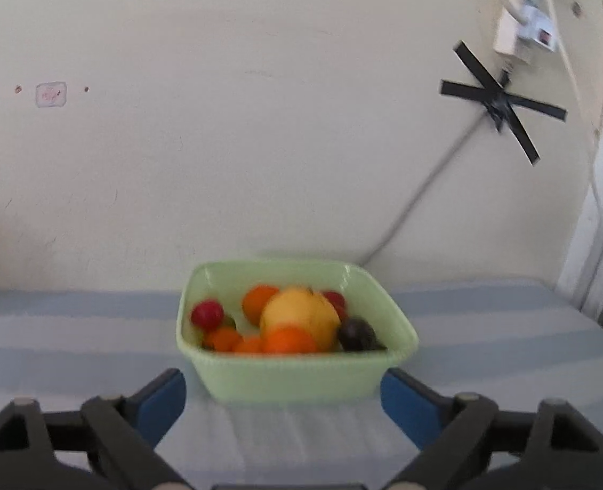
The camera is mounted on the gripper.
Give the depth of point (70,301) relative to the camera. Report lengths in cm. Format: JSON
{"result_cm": 36}
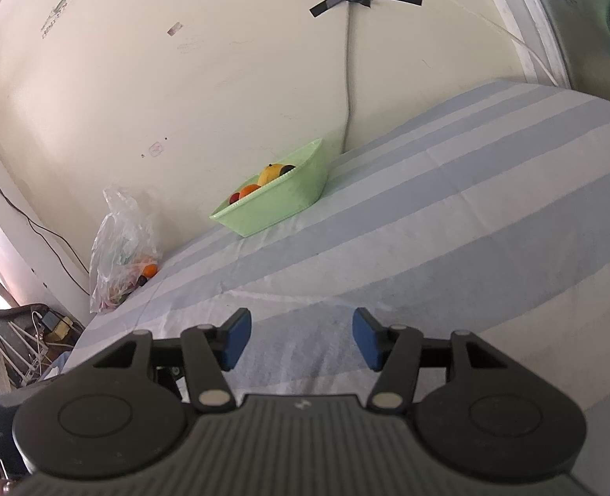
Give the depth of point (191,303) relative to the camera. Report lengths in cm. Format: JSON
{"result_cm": 33}
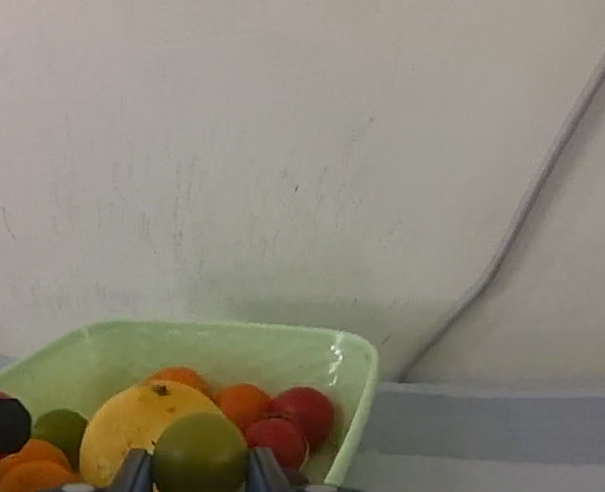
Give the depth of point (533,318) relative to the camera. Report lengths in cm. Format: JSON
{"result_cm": 31}
